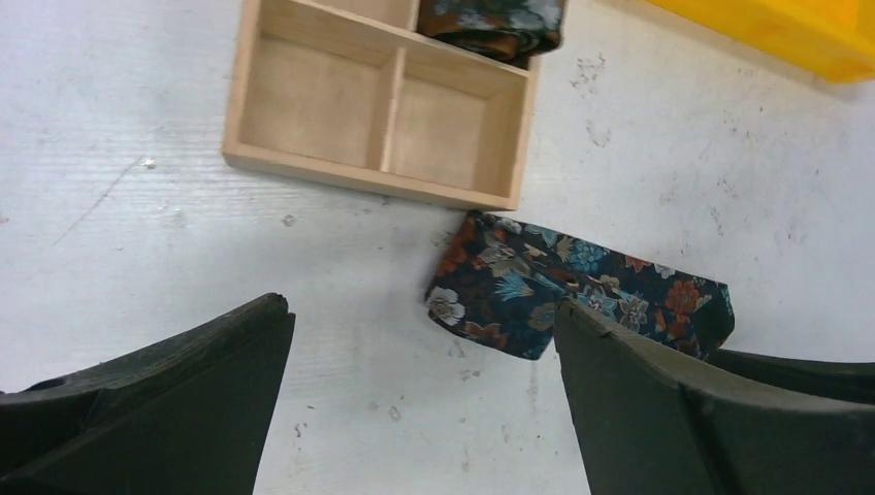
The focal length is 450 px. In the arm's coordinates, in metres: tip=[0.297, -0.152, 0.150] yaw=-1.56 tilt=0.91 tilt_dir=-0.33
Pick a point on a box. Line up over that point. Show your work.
Box: at (451, 190)
Where the gripper would land: (339, 270)
Offset right in the picture ≈ 0.052 m
Offset up in the picture ≈ 0.047 m
Picture right, in the arm's axes = (cos(yaw), sin(yaw)) = (cos(-1.56), sin(-1.56)) = (0.011, -1.000)
Picture up, in the arm's axes = (-sin(yaw), cos(yaw)) = (1.000, 0.011)
Move = offset right × picture right + offset up × picture up = 0.052 × (0.011, -1.000) + 0.047 × (1.000, 0.011) = (0.048, -0.051) m
Goal = tip + move = (0.297, -0.152) + (0.048, -0.051) = (0.345, -0.203) m
Distance to move = √(0.048² + (-0.051)²) = 0.070 m
Lined up to begin with (within 0.02 m)? 0.070 ≥ 0.02, so no
